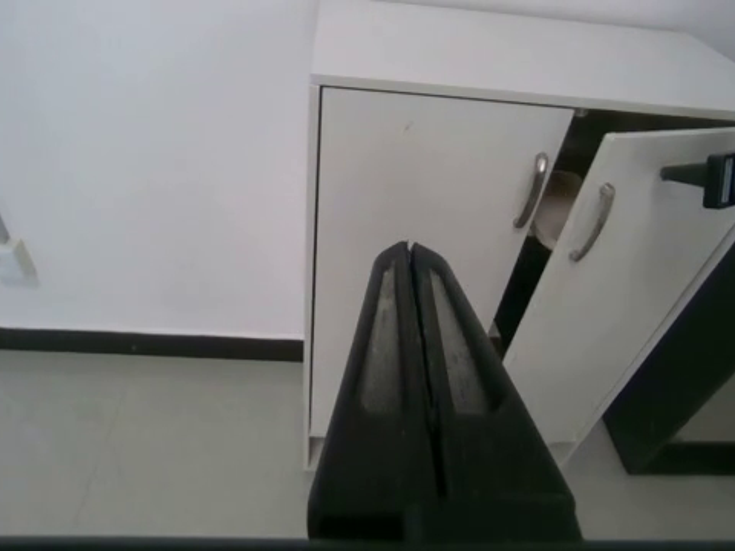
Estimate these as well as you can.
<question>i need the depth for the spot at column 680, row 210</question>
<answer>40.7cm, roughly.</answer>
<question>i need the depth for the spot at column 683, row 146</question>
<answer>36.5cm, roughly.</answer>
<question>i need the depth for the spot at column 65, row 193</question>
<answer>59.8cm, roughly.</answer>
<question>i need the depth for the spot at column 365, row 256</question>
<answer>41.2cm, roughly.</answer>
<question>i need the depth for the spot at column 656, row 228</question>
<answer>41.7cm, roughly.</answer>
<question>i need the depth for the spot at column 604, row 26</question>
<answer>48.8cm, roughly.</answer>
